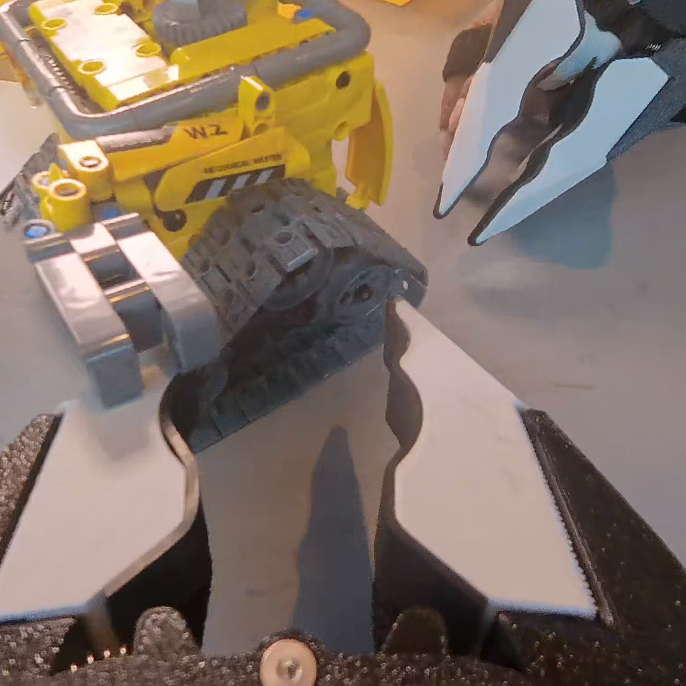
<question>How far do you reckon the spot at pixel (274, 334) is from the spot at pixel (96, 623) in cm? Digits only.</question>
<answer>11.6</answer>
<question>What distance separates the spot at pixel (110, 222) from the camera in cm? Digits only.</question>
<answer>10.4</answer>
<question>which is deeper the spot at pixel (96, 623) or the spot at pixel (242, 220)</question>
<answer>spot at pixel (242, 220)</answer>
